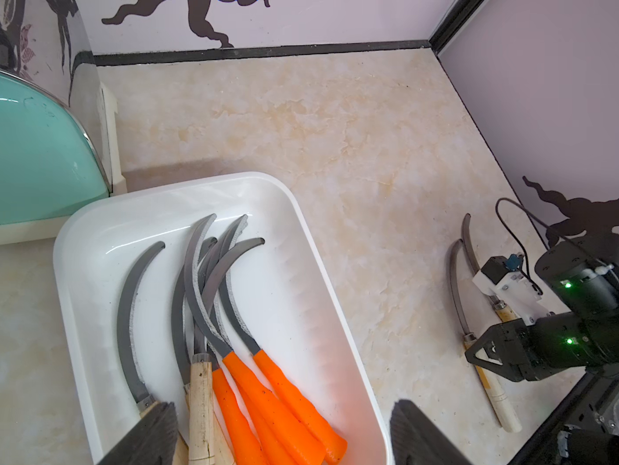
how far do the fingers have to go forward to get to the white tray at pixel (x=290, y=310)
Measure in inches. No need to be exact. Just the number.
10
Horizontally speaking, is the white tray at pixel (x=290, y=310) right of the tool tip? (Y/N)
Y.
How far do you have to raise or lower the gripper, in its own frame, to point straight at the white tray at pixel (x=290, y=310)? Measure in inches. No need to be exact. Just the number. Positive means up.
-6
